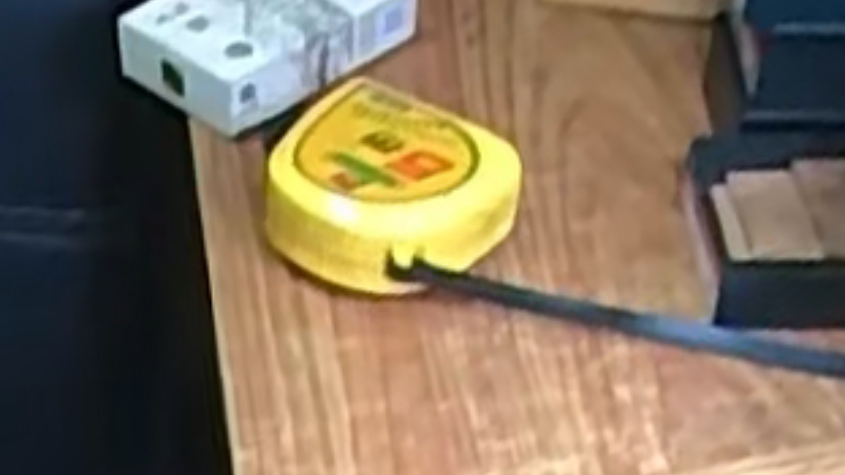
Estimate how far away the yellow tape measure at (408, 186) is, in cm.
52.3
